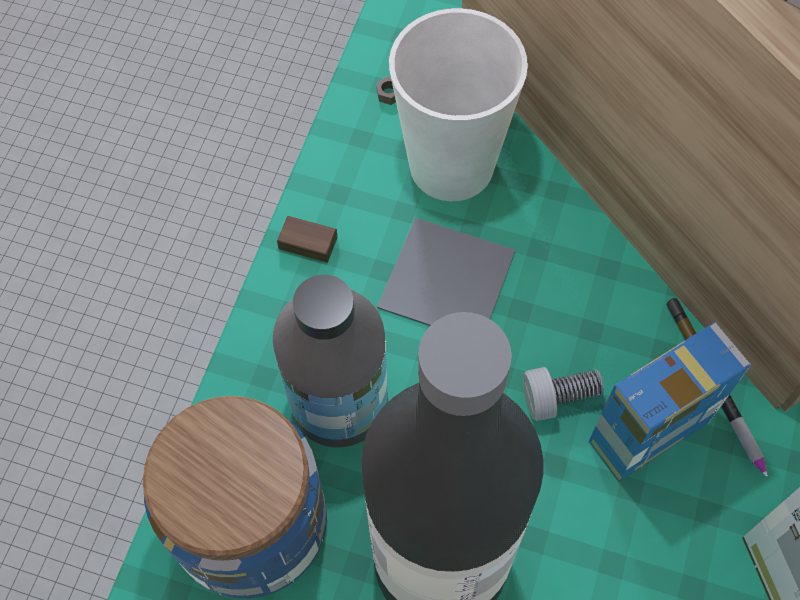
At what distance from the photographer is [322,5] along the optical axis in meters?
1.99

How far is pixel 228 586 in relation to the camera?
0.58 m

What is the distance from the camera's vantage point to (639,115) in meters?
0.62

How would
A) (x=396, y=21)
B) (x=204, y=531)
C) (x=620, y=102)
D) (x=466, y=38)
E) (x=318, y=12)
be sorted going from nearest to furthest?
(x=204, y=531)
(x=620, y=102)
(x=466, y=38)
(x=396, y=21)
(x=318, y=12)

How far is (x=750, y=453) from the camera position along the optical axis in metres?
0.65

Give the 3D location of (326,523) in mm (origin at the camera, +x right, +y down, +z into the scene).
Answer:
(-42, 128, 629)

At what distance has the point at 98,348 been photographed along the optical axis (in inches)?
66.87

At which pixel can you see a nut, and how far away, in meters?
(383, 95), 0.757 meters

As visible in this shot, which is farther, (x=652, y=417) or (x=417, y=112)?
(x=417, y=112)

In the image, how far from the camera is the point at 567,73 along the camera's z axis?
66.8 centimetres

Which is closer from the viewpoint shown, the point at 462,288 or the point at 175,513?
the point at 175,513

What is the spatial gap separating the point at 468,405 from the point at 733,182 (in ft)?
0.93

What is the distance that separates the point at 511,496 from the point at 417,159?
31.0 centimetres

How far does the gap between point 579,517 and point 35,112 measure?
1.52 meters

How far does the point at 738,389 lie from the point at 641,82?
7.90 inches

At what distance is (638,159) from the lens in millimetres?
649

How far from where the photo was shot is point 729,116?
0.55 metres

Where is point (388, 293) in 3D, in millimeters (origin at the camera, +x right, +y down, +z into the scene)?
(-7, -4, 698)

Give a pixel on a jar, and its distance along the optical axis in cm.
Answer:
(235,496), 54.3 cm
